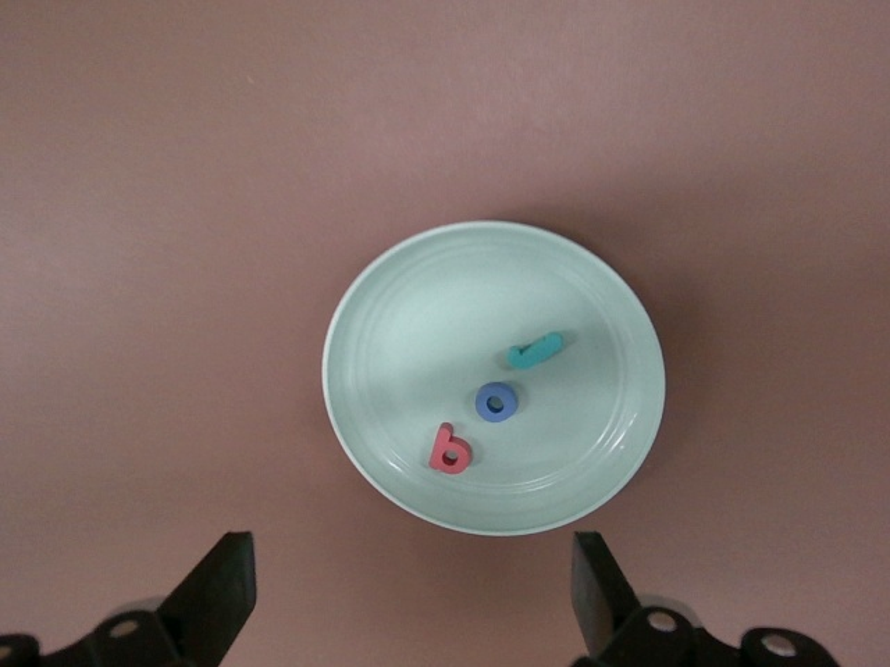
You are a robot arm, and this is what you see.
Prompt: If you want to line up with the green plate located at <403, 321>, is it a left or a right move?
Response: left

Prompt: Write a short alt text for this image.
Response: Three small colourful letter shapes rest on a pale green plate in front of a black robot gripper.

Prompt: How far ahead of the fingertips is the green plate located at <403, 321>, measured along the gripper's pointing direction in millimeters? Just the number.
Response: 164

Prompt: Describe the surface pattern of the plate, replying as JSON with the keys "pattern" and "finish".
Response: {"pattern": "plain", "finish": "glossy"}

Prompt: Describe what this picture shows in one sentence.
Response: A pale green round plate holding three small colourful letter-like pieces in teal, blue and red sits on a brownish-pink surface, with two black gripper fingers at the bottom edge.

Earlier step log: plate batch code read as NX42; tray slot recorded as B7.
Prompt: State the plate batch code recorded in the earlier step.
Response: The plate batch code recorded was NX42.

